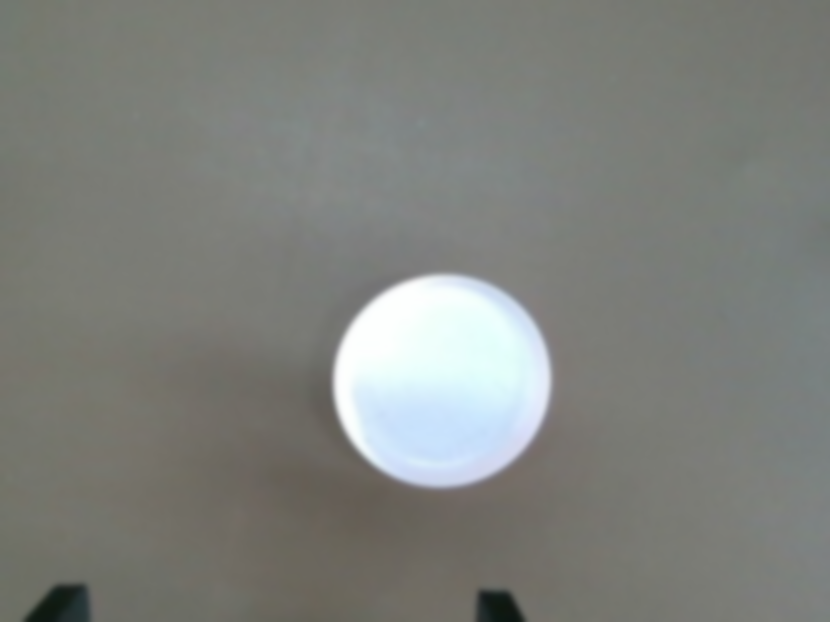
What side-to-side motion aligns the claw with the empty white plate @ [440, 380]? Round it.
4 in right.
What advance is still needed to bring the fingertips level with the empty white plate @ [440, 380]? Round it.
16 in.
